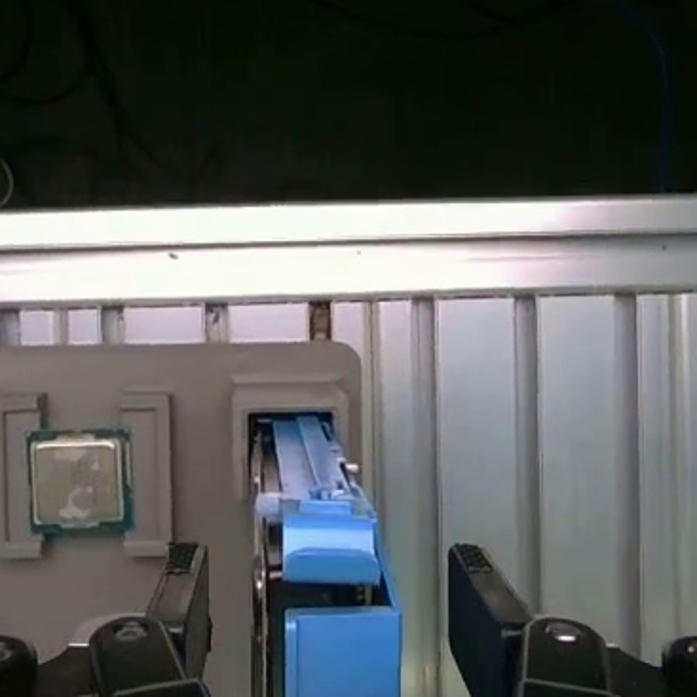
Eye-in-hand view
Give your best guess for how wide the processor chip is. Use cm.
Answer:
3.4 cm.
